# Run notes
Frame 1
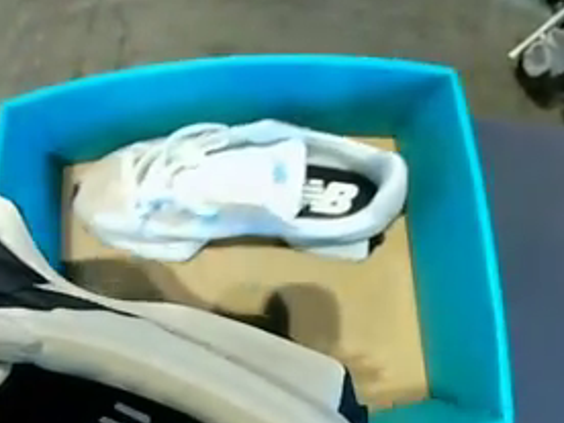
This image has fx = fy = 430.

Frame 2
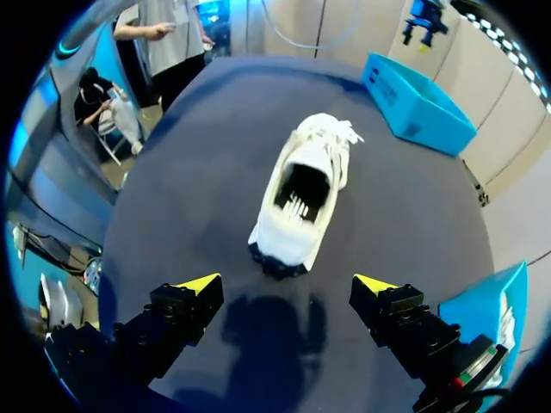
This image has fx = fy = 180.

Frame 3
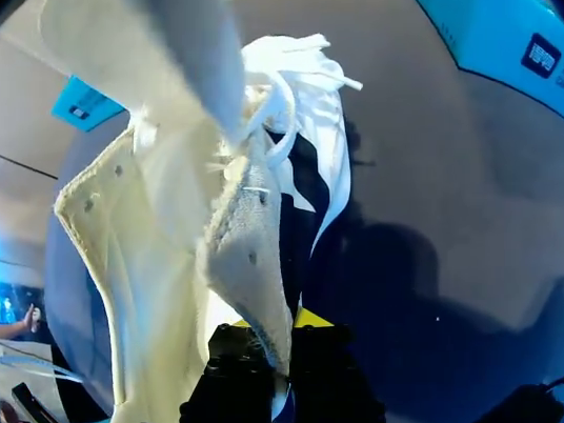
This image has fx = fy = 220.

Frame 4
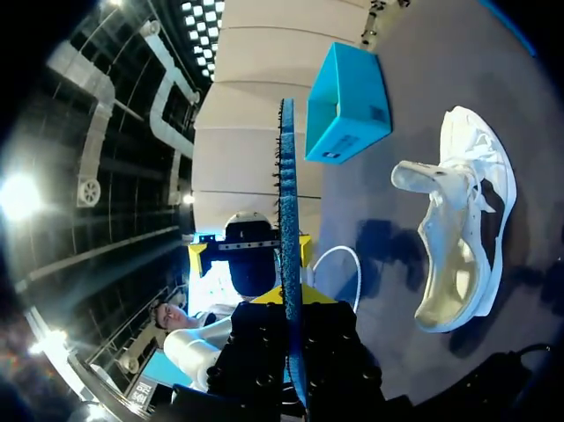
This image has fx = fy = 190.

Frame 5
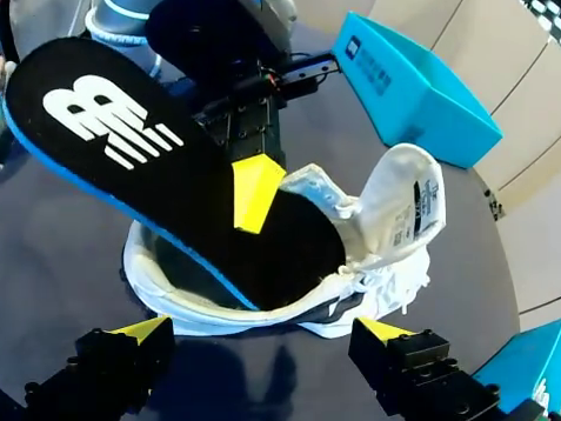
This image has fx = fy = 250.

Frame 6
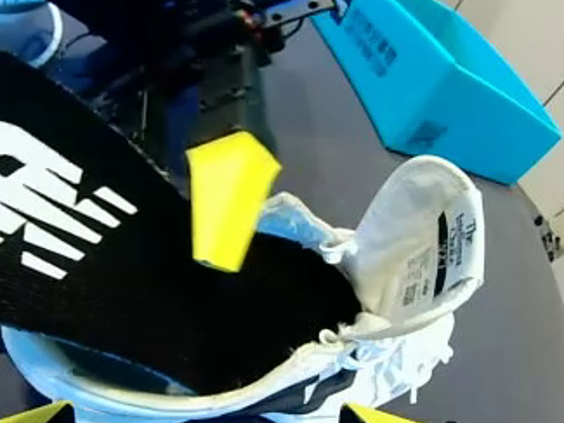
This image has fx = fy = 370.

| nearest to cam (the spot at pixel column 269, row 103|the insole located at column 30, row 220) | The insole located at column 30, row 220 |
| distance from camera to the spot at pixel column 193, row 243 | 102mm |
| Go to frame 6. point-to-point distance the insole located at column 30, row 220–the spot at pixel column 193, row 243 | 48mm |
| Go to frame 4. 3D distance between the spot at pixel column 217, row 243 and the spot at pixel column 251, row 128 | 1753mm |
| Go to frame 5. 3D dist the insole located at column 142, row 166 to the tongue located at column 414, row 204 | 133mm |
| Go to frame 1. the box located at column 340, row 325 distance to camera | 399mm |
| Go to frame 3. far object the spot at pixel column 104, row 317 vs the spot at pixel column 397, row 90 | The spot at pixel column 104, row 317 |
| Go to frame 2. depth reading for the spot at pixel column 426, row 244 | 263mm |
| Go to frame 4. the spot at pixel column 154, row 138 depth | 3965mm |
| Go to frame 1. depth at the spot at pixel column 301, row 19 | 1464mm |
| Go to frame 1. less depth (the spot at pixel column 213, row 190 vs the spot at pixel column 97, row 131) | The spot at pixel column 213, row 190 |
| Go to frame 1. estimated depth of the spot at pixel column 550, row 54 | 1257mm |
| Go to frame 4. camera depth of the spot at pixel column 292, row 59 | 1640mm |
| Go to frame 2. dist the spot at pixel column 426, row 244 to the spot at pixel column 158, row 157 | 572mm |
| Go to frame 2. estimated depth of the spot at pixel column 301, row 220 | 225mm |
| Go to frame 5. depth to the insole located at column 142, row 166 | 76mm |
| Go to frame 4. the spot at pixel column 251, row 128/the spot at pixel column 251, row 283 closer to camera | The spot at pixel column 251, row 283 |
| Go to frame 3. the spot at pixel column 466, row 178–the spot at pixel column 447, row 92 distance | 91mm |
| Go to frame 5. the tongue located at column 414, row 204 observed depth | 126mm |
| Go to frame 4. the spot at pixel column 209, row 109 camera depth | 1630mm |
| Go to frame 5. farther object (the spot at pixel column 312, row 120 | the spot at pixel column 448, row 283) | The spot at pixel column 312, row 120 |
